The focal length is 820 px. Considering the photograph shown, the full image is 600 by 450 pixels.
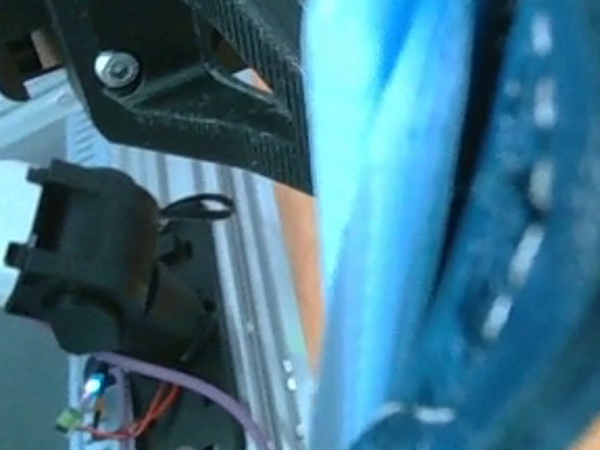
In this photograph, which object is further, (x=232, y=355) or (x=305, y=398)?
(x=232, y=355)

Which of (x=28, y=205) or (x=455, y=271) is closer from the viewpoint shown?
(x=455, y=271)

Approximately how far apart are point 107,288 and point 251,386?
0.405 feet

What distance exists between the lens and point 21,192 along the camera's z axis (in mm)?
426

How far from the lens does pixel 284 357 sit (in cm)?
51.1

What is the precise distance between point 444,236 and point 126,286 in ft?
1.27

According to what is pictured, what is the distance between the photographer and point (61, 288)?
429 millimetres

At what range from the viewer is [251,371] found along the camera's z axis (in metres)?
0.52

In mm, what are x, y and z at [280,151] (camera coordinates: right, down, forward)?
(-3, -11, 123)

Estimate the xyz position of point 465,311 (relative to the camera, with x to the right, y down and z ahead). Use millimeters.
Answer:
(13, 7, 62)

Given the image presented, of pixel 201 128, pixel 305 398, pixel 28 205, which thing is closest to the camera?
pixel 201 128

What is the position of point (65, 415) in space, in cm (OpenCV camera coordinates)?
(-14.0, 11.5, 50.8)

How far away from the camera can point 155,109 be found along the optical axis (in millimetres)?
145

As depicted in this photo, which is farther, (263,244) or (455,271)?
(263,244)

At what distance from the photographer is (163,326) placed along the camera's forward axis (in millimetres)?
497

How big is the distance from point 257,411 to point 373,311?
1.463ft

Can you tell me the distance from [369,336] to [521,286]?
13 millimetres

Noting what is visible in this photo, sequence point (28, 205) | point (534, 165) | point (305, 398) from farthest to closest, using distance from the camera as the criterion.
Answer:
point (305, 398) > point (28, 205) > point (534, 165)

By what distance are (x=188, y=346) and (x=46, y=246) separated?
0.13 metres

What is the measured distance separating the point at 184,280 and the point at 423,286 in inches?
20.03

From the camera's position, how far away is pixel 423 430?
2.43 inches

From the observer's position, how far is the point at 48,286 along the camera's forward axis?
425 mm

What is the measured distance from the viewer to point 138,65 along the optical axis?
0.15 m
